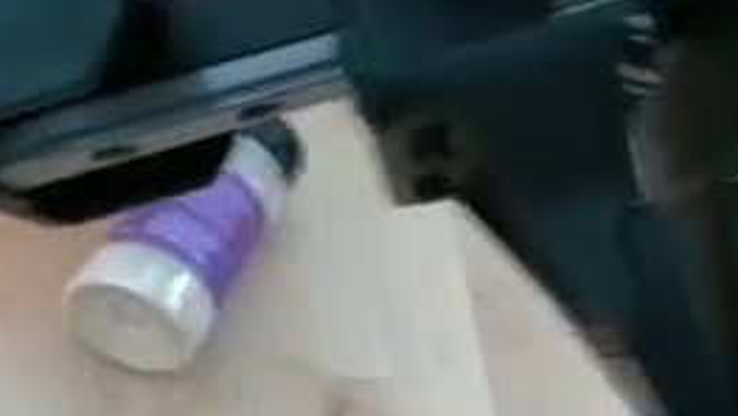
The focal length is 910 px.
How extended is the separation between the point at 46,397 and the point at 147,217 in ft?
0.23

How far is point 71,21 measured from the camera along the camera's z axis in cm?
10.7

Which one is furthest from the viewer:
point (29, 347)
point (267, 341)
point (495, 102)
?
point (267, 341)

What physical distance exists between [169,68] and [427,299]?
0.30 meters

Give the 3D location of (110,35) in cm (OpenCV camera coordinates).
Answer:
(-2.7, -1.8, 10.7)

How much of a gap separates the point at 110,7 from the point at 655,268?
2.75 inches

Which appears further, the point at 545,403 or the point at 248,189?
the point at 545,403

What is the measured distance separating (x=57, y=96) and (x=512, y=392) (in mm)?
320

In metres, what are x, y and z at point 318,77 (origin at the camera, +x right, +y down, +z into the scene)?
(-0.006, -0.017, 0.127)

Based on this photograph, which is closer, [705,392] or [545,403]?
[705,392]

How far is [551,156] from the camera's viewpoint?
4.29 inches

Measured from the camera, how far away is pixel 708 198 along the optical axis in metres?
0.12

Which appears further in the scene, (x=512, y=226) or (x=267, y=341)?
(x=267, y=341)

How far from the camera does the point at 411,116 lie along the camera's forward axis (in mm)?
106

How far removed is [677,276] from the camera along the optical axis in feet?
0.37

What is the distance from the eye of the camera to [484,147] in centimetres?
10.8

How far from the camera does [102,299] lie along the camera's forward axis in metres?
0.32

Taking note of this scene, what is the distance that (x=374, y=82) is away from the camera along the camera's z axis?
0.11 meters

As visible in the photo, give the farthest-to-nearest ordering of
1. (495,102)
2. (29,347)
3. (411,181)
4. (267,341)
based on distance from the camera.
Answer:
1. (267,341)
2. (29,347)
3. (411,181)
4. (495,102)

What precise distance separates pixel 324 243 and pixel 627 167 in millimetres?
307

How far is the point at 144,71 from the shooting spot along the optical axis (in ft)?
0.42

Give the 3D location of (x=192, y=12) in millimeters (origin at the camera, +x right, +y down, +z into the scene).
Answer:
(-22, -25, 128)
